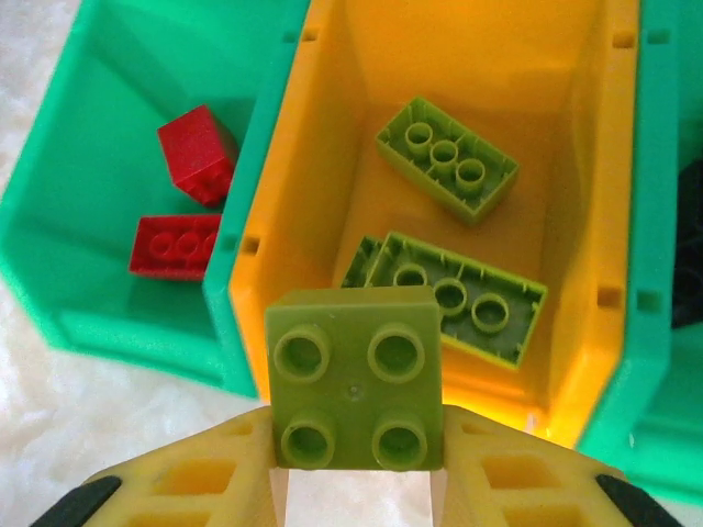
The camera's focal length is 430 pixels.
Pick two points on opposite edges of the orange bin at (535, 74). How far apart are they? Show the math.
Real size ~ 12.1 cm
Edge pixels: (253, 205), (627, 224)
Size in pixels = sqrt((627 - 253)**2 + (224 - 205)**2) = 374 px
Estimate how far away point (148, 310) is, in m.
0.24
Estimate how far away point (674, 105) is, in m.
0.13
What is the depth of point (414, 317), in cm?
8.0
